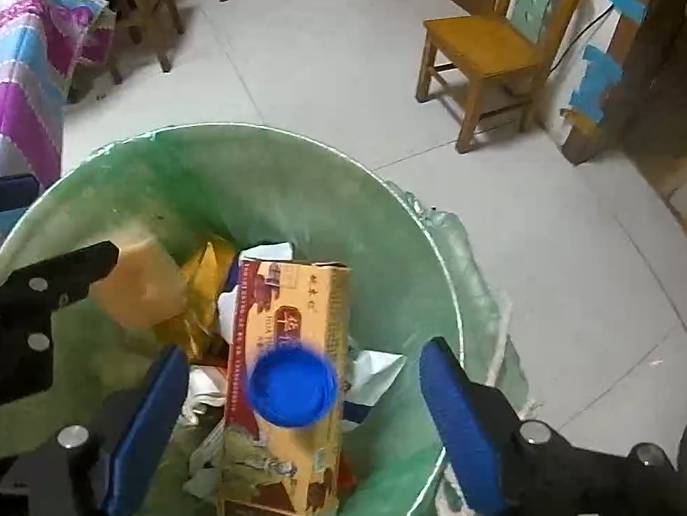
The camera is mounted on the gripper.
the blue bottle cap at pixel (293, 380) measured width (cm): 3.8
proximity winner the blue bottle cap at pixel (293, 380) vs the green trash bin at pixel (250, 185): blue bottle cap
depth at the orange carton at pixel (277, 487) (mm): 195
